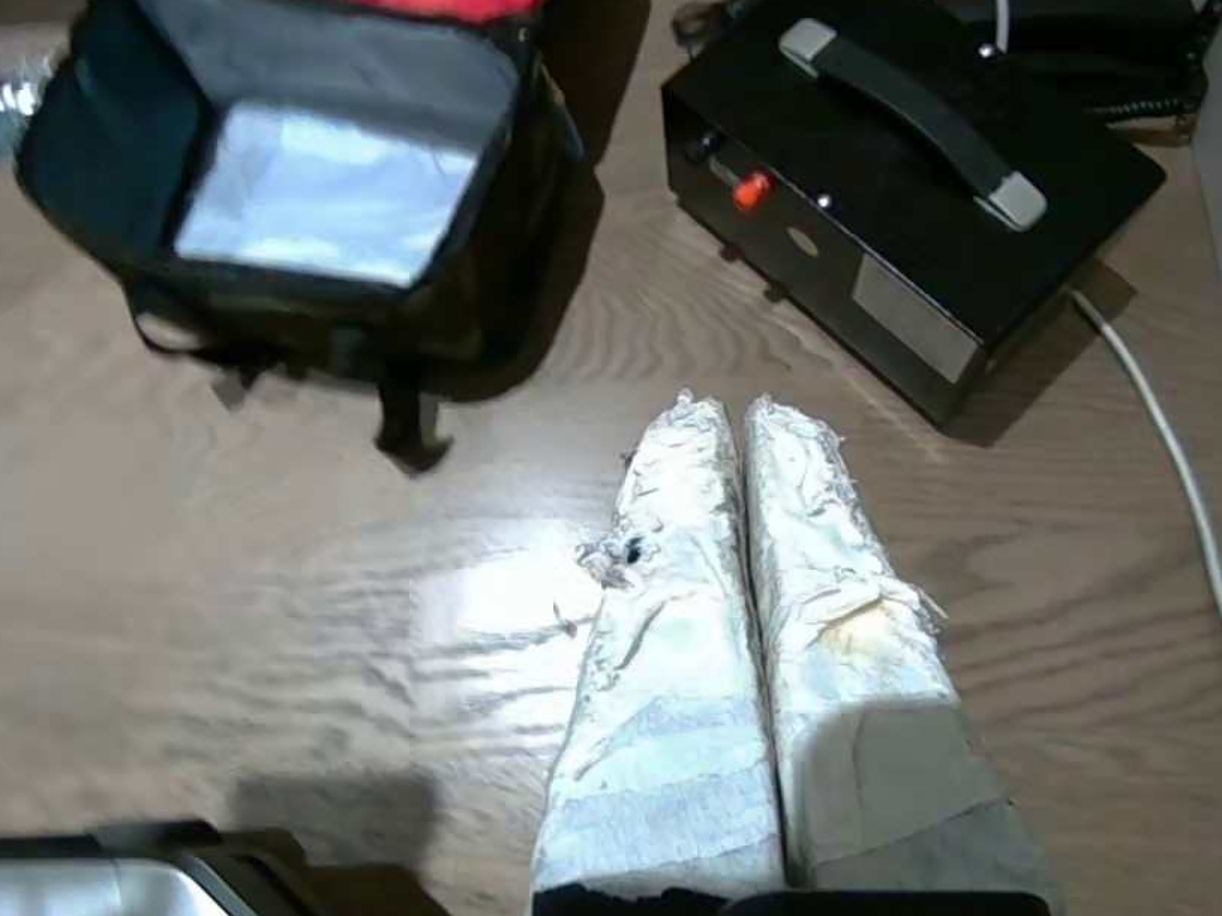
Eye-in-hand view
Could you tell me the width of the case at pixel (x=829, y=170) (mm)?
285 millimeters.
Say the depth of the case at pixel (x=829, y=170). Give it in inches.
23.9 inches.
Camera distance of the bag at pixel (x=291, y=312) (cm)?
61.9 centimeters.
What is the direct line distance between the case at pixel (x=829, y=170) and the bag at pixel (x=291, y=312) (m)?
0.356 meters.
